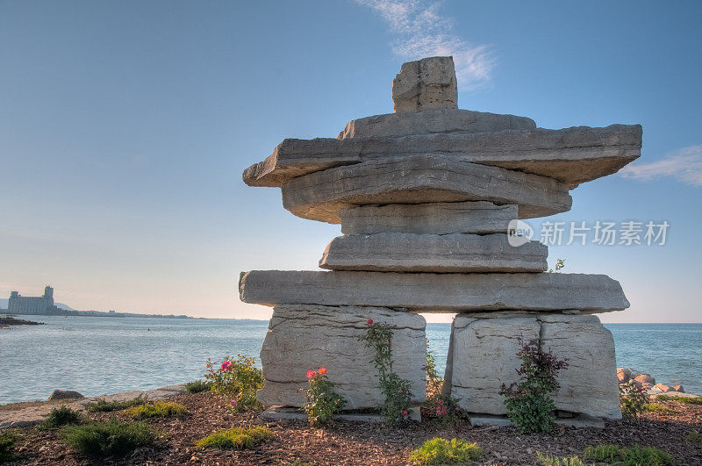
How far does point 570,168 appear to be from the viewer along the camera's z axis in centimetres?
700

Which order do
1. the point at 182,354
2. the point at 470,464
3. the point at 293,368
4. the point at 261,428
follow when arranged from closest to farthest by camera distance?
1. the point at 470,464
2. the point at 261,428
3. the point at 293,368
4. the point at 182,354

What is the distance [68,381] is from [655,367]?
27.8 m

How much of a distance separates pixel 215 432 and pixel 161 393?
3698 mm

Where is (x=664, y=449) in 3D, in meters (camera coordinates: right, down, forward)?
(3.68, 2.54, 5.32)

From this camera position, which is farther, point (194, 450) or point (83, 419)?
point (83, 419)

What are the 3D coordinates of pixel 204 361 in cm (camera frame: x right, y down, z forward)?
(-804, 705, 2500)

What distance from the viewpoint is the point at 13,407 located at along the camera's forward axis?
8.92m

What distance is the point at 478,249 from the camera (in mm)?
6570

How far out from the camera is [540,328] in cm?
655

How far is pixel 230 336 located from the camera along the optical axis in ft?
241

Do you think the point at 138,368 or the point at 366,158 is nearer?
the point at 366,158

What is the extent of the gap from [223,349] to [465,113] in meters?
38.2

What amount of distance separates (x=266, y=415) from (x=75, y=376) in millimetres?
14832

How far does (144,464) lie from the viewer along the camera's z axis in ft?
15.6

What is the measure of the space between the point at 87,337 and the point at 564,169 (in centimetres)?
6225

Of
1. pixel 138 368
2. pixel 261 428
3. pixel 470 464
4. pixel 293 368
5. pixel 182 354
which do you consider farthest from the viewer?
pixel 182 354

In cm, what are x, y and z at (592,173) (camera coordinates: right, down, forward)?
(381, -94, 716)

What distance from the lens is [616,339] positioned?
63156 mm

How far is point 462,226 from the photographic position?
22.8 feet

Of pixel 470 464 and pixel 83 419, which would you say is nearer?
pixel 470 464

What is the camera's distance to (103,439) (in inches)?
198

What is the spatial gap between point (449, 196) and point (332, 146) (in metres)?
2.02
